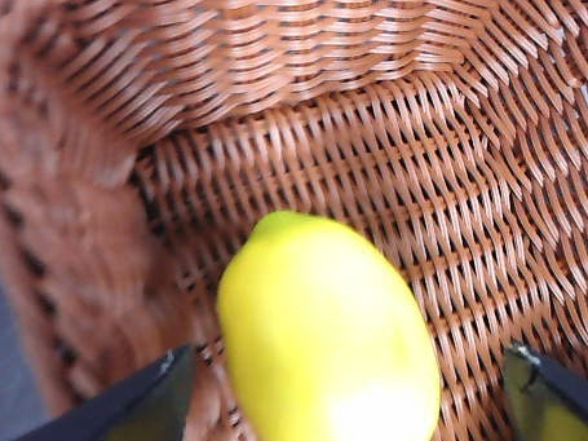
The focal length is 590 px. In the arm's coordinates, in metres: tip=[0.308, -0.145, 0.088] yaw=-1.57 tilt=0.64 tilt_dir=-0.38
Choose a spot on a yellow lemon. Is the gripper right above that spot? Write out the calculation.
Yellow lemon: pixel (330, 352)
Spot straight below the gripper: (335, 364)
Error right in the picture ≈ -0.001 m
Error up in the picture ≈ 0.003 m
Picture right, in the arm's axes = (cos(yaw), sin(yaw)) = (cos(-1.57), sin(-1.57)) = (0.001, -1.000)
Picture up, in the arm's axes = (-sin(yaw), cos(yaw)) = (1.000, 0.001)
Move = error right × picture right + error up × picture up = -0.001 × (0.001, -1.000) + 0.003 × (1.000, 0.001) = (0.003, 0.001) m
Goal = tip + move = (0.308, -0.145) + (0.003, 0.001) = (0.311, -0.144) m
Distance to move = √(0.003² + 0.001²) = 0.003 m
Lined up (within 0.02 m)? 0.003 < 0.02, so yes
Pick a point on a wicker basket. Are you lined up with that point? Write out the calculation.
Wicker basket: pixel (471, 127)
Spot straight below the gripper: (335, 364)
Error right in the picture ≈ 0.068 m
Error up in the picture ≈ 0.094 m
Picture right, in the arm's axes = (cos(yaw), sin(yaw)) = (cos(-1.57), sin(-1.57)) = (0.001, -1.000)
Picture up, in the arm's axes = (-sin(yaw), cos(yaw)) = (1.000, 0.001)
Move = error right × picture right + error up × picture up = 0.068 × (0.001, -1.000) + 0.094 × (1.000, 0.001) = (0.094, -0.068) m
Goal = tip + move = (0.308, -0.145) + (0.094, -0.068) = (0.402, -0.213) m
Distance to move = √(0.094² + (-0.068)²) = 0.116 m
Lined up (within 0.02 m)? 0.116 ≥ 0.02, so no
